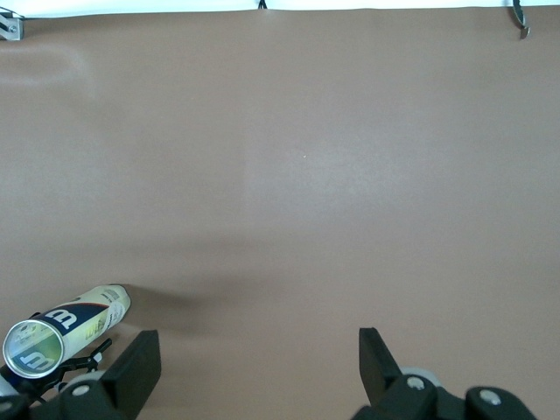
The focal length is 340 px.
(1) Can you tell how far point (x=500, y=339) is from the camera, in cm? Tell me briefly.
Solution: Point (x=500, y=339) lies at roughly 63.2 cm from the camera.
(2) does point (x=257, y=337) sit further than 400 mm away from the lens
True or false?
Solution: True
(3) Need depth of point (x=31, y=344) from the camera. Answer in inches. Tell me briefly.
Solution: Relative to the camera, point (x=31, y=344) sits at a depth of 18.2 in.
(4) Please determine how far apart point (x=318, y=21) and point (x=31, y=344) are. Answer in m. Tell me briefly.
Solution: Taking depth into account, point (x=318, y=21) and point (x=31, y=344) are 0.690 m apart.
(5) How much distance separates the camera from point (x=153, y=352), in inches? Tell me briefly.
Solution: In camera coordinates, point (x=153, y=352) has a depth of 5.6 in.
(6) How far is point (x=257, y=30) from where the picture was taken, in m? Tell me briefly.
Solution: Point (x=257, y=30) lies at roughly 0.617 m from the camera.
